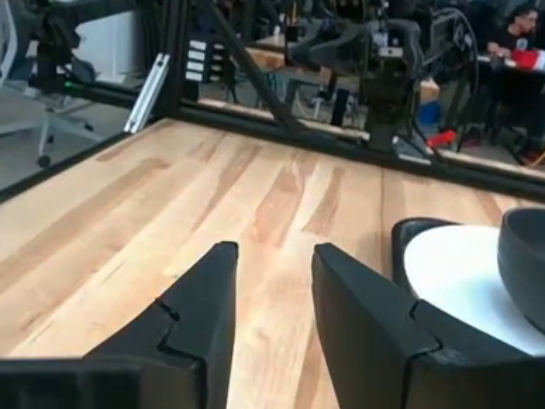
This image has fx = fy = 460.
Determine whether the spot at pixel (396, 364) is located at a distance greater than 13 centimetres from the camera. True or false?
Answer: false
the plate at (454, 270) vs the spot at pixel (507, 74), which is further away
Answer: the spot at pixel (507, 74)
how far past the spot at pixel (230, 268) is the spot at pixel (383, 143), depth-wise
Report lengths in cm. No need to be exact. Don't use digits.
Answer: sixty-five centimetres
Compute the depth of the spot at pixel (223, 172) in camera coordinates. Report lengths in cm. No need to be exact. Don't use digits.
Answer: sixty centimetres
Distance from the spot at pixel (223, 172) to the spot at pixel (230, 268)? Report lengths in cm. No need to be exact. Don't use digits.
Answer: fifty-two centimetres
Straight-line distance, the spot at pixel (273, 279) to the spot at pixel (383, 143)? Report lengths in cm. No need to be exact. Don't use digits.
Answer: forty-one centimetres
